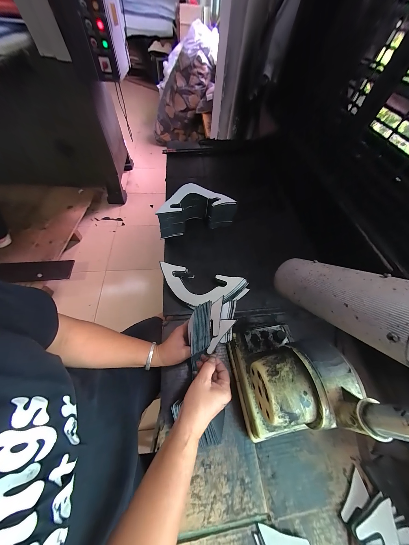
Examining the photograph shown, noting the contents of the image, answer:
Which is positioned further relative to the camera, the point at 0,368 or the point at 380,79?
the point at 380,79

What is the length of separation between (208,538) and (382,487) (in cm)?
33.8

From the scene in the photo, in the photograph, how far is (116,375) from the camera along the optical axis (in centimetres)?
38.9

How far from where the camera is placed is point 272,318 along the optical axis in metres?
0.526

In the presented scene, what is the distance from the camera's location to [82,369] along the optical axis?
362 millimetres

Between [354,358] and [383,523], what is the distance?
0.273m

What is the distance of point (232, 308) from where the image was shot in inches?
15.18

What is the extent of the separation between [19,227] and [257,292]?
6.551 ft

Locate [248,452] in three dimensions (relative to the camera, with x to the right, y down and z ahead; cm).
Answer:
(9.0, 37.3, 37.2)

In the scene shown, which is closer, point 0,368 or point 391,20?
point 0,368

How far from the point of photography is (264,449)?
0.374 meters

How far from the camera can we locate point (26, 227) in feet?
4.962

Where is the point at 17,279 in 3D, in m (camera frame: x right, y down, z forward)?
(-1.237, 0.044, 1.189)

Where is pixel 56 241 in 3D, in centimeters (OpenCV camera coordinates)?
(-118.2, -24.7, 143.5)

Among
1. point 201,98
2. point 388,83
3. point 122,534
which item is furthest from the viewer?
point 201,98

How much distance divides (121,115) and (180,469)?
2.799m

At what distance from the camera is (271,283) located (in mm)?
569

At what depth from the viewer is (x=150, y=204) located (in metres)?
1.903

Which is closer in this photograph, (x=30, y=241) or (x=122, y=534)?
(x=122, y=534)

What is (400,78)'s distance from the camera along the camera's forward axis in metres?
0.416

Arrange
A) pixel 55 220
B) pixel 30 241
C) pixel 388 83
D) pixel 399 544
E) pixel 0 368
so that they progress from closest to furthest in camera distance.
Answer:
pixel 0 368 → pixel 399 544 → pixel 388 83 → pixel 30 241 → pixel 55 220

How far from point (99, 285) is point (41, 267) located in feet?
1.229
